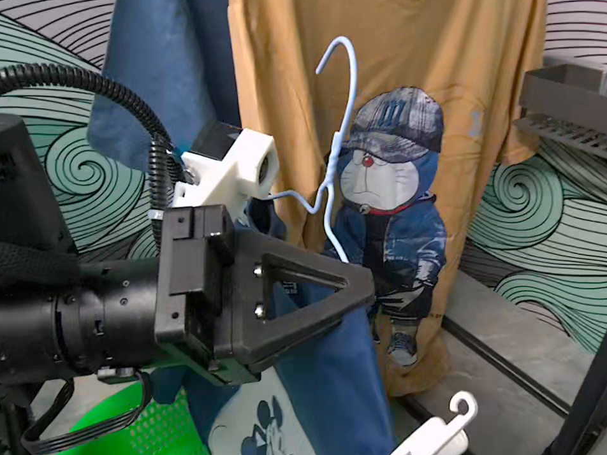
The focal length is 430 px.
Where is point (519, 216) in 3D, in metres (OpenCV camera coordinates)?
(0.388, -0.018, 0.725)

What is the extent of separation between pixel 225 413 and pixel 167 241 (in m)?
0.249

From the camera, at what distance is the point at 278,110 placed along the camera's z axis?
1.325ft

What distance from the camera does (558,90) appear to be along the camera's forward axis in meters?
0.468

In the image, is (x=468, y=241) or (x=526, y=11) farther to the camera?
(x=468, y=241)

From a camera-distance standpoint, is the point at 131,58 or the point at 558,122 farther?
the point at 558,122

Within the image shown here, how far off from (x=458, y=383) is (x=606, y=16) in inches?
20.22

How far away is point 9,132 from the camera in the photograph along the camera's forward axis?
0.206 m

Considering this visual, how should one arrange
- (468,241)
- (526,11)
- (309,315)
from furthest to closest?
(468,241), (526,11), (309,315)

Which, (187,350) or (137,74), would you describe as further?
(137,74)

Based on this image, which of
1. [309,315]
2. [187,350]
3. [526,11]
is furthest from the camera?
[526,11]

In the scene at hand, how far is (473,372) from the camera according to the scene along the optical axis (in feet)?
2.021

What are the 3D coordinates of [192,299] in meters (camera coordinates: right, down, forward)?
(-0.049, 0.032, 0.206)

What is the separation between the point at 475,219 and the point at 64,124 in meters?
0.721

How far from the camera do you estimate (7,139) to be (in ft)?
0.673

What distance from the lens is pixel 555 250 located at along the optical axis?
678mm

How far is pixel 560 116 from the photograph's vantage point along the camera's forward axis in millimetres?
474

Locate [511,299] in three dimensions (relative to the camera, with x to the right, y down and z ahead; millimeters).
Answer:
(405, 131, 775)

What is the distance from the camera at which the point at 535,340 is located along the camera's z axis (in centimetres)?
66.3

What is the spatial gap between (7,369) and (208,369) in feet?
0.307

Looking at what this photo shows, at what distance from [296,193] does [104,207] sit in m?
0.528

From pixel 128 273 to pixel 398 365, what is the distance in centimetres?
47.8

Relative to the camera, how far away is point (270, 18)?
379mm
